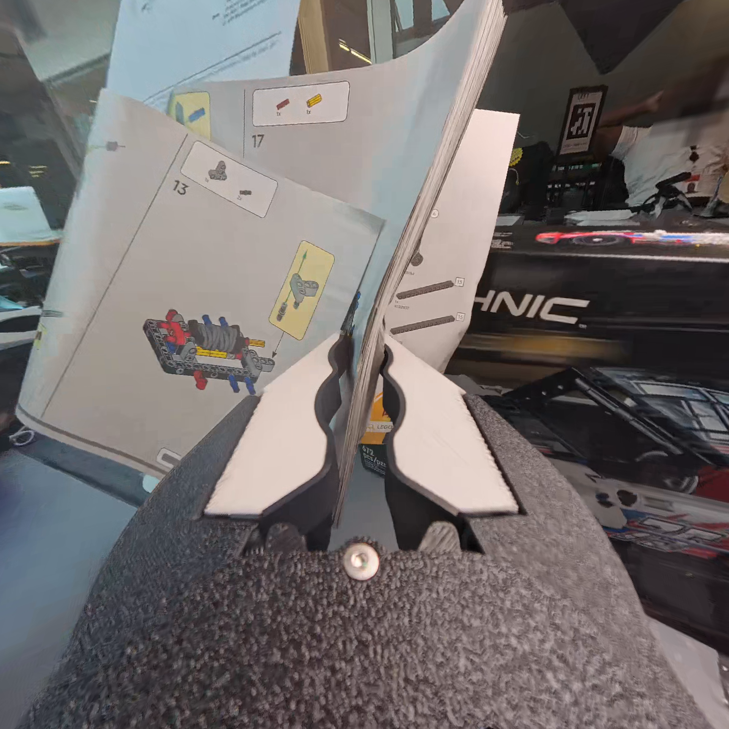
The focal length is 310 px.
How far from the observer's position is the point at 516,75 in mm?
2495

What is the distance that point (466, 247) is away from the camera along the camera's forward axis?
0.485 ft

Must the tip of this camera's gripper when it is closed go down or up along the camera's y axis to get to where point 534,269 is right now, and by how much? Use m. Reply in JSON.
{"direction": "up", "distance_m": 0.035}

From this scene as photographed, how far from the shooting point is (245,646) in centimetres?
4.3

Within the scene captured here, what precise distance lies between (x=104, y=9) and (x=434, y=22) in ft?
11.567

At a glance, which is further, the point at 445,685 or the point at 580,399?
the point at 580,399

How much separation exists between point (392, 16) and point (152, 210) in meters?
3.742

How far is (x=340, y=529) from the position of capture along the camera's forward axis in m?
0.314

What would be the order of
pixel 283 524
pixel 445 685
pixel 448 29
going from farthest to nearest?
1. pixel 448 29
2. pixel 283 524
3. pixel 445 685

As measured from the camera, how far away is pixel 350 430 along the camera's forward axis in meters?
0.126

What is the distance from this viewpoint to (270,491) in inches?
2.63

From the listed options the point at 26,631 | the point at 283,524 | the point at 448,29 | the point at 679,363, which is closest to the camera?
the point at 283,524

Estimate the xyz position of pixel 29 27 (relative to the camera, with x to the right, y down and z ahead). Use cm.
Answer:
(-394.1, -396.3, 359.3)

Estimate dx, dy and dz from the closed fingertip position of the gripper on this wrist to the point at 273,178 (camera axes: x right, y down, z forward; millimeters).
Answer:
(-51, -90, 19)

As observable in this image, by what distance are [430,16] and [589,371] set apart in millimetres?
3787

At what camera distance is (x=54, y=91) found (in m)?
4.101

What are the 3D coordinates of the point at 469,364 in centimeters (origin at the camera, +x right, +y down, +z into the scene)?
(7.0, 0.0, 20.5)

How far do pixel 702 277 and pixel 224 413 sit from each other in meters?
0.229

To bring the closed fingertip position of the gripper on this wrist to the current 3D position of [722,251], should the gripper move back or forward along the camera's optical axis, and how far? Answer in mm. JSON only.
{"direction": "back", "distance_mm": 27}

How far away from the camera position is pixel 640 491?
0.182m

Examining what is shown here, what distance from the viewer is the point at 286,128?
0.168m

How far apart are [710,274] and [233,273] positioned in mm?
218

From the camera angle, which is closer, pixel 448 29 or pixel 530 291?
pixel 448 29

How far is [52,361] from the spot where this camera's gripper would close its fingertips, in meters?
0.182

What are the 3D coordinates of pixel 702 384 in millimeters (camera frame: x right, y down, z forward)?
(154, 9, 140)

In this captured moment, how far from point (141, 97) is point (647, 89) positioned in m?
3.008
